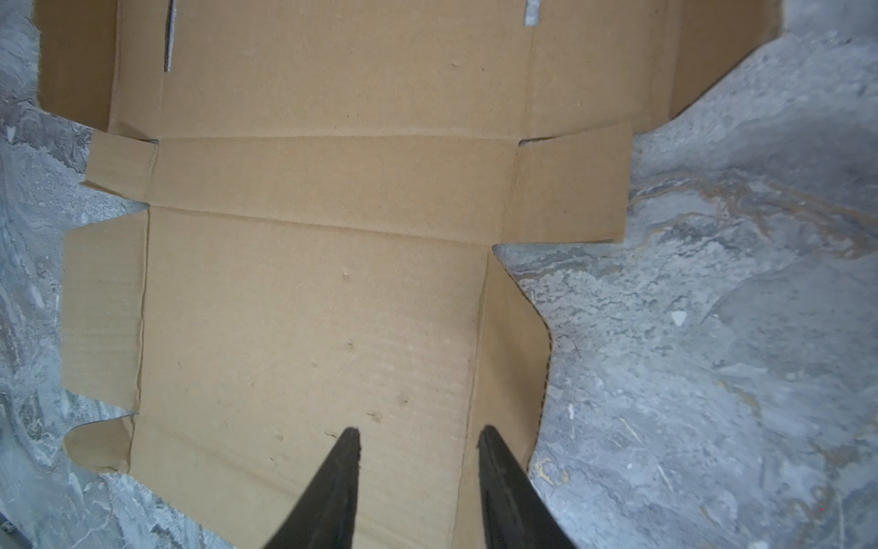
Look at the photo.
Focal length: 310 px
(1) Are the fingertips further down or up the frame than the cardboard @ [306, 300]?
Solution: Down
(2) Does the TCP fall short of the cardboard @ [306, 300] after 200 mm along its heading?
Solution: No
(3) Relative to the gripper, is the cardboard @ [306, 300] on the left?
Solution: Yes
